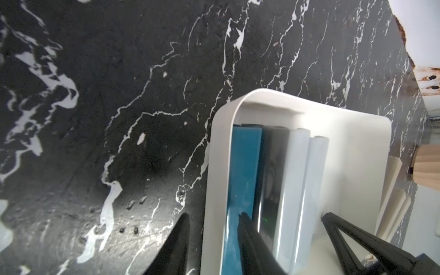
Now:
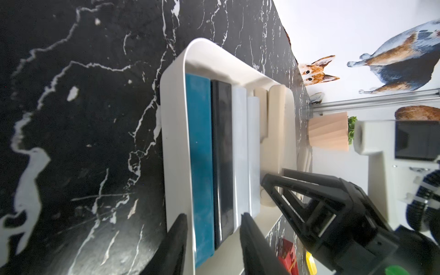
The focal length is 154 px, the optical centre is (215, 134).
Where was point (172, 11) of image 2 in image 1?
[235, 44]
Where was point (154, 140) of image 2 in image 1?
[200, 175]
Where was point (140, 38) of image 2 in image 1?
[199, 81]
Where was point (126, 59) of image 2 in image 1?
[184, 103]
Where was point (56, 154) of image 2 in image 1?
[126, 185]
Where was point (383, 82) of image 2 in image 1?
out of view
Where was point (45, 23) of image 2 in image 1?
[128, 85]
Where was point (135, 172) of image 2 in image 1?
[181, 202]
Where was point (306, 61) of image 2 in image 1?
[431, 64]
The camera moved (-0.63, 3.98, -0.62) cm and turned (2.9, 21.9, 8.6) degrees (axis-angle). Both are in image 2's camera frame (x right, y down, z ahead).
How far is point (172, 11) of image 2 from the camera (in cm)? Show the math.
Same point in image 1: (235, 44)
Lens distortion: small, but non-square pixels can throw off triangulation
Depth by eye ≈ 13.8 cm
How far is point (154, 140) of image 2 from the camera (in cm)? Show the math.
Same point in image 1: (200, 175)
Lens distortion: small
Without the rotation = (200, 175) rotated by (-2.9, -21.9, -8.6) degrees = (143, 196)
Parallax in y = 196 - 140 = 56 px
Pixels from centre = 196 - 134 = 62 px
Depth = (focal length * move down - pixels from centre * move ahead) / parallax = (154 * 3.98 - 62 * (-0.62)) / 56 = (612.92 - (-38.44)) / 56 = 651.36 / 56 = 11.6 cm
